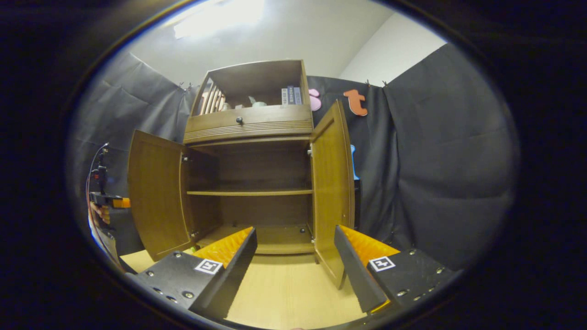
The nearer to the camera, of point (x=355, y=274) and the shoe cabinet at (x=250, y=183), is point (x=355, y=274).
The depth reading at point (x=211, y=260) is 7.4 cm.
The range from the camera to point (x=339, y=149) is 28.7 cm.
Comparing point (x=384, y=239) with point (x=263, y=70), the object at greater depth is point (x=384, y=239).
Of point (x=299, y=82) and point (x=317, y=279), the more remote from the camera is point (x=299, y=82).
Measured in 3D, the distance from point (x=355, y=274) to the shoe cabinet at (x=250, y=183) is 82.0 cm.
